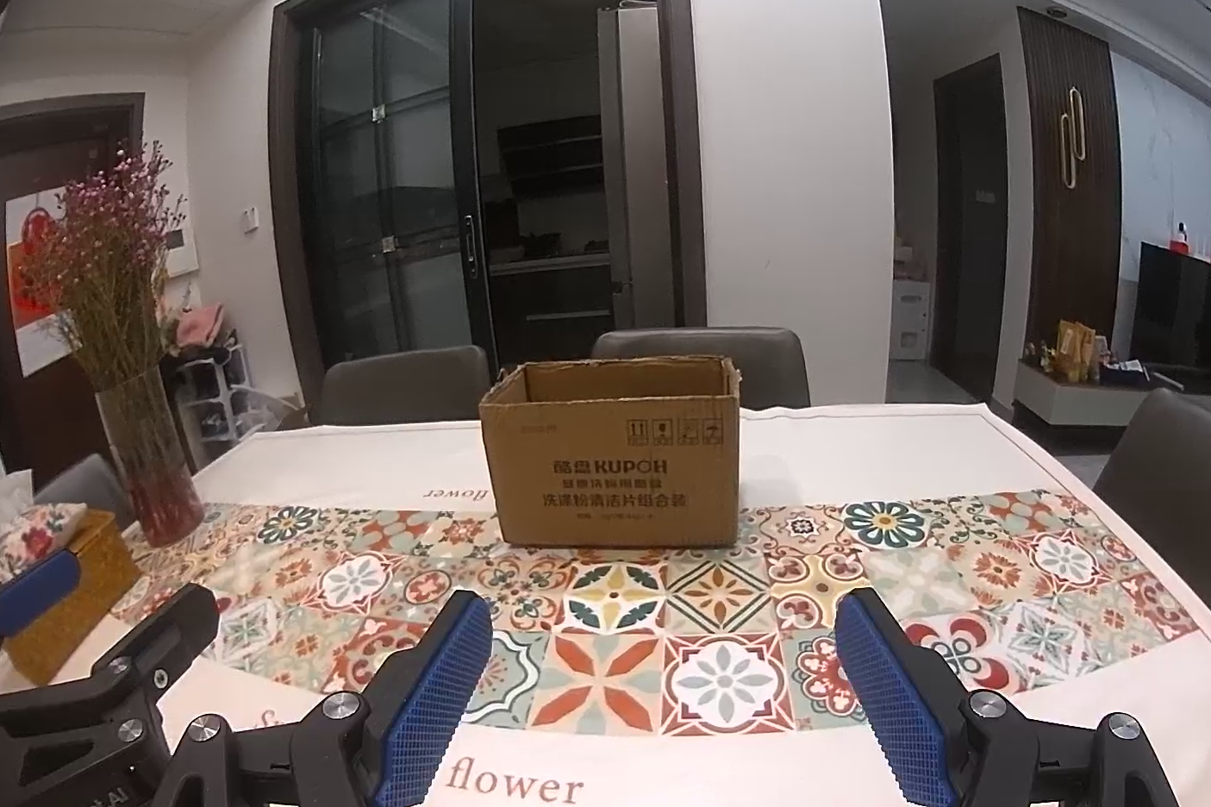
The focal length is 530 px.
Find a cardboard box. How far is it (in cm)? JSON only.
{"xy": [599, 451], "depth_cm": 46.3}
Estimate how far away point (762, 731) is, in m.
0.311
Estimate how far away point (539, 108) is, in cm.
300.7
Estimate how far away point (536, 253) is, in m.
3.562
